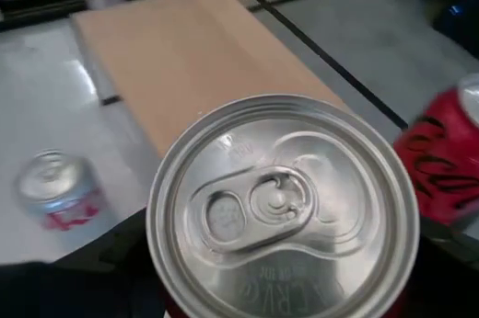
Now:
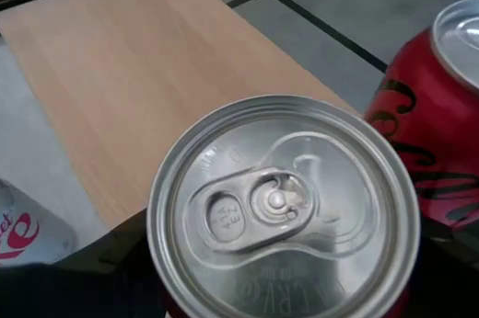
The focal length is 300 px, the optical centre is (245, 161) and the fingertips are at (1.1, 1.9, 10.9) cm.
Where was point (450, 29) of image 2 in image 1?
[469, 90]
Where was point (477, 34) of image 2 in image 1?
out of view
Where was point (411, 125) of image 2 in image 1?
[439, 144]
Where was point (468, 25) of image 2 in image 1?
out of view
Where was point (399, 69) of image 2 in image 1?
[434, 110]
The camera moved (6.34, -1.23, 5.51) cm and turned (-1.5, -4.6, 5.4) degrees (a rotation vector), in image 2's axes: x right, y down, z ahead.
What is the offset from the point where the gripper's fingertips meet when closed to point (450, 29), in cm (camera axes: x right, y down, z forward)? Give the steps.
In image 1: (469, 90)
Lens distortion: small
With the camera's turn undone = (469, 90) rotated by (1.5, 4.6, -5.4) degrees = (502, 53)
Disparity in x = 502 - 450 = 52 px
Pixels from centre = 502 - 245 = 257 px
Depth = (focal length * move right - pixels from centre * move ahead) / disparity = (300 * 6.34 - 257 * 5.51) / 52 = (1902 - 1416.07) / 52 = 485.93 / 52 = 9.3 cm
Right of the camera = (x - centre x) * depth / focal length = (450 - 245) * 9.3 / 300 = 6.4 cm
Down from the camera = (y - centre y) * depth / focal length = (29 - 161) * 9.3 / 300 = -4.1 cm
Offset = (right, down, depth) - fingertips = (6.4, -4.1, 9.3) - (1.1, 1.9, 10.9) = (5.3, -6.0, -1.6) cm
Between the fingers? no
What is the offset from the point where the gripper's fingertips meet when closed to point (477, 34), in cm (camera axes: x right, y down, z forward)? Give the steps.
In image 1: out of view, so can't triangulate
Estimated depth ≈ 9.3 cm
Right of the camera = (x - centre x) * depth / focal length = (477 - 245) * 9.3 / 300 = 7.2 cm
Down from the camera = (y - centre y) * depth / focal length = (34 - 161) * 9.3 / 300 = -3.9 cm
Offset = (right, down, depth) - fingertips = (7.2, -3.9, 9.3) - (1.1, 1.9, 10.9) = (6.1, -5.8, -1.6) cm
Between the fingers? no
